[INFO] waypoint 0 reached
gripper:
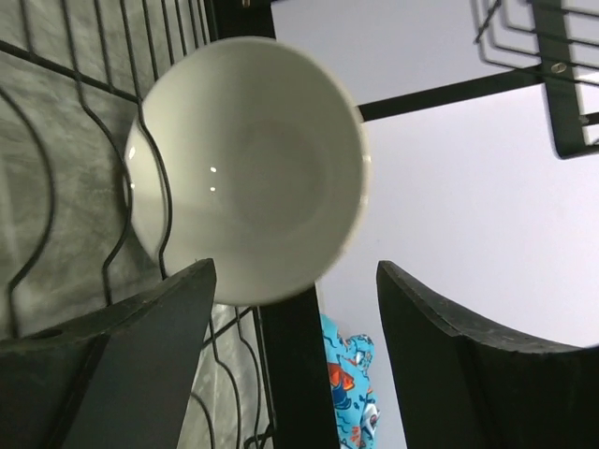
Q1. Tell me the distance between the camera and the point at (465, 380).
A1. Roughly 65 mm

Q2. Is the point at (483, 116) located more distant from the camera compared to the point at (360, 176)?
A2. Yes

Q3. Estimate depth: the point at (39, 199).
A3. Roughly 133 mm

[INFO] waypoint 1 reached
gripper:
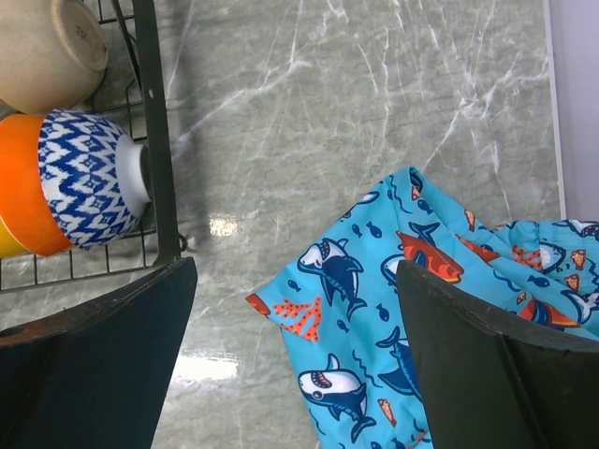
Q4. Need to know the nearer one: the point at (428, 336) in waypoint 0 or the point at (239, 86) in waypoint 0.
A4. The point at (428, 336) in waypoint 0

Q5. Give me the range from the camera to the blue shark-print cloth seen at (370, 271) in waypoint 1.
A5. Roughly 346 mm

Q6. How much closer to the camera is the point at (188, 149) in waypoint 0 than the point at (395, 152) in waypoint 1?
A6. 184 mm

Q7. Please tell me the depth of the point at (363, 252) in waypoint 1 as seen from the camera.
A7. Roughly 348 mm

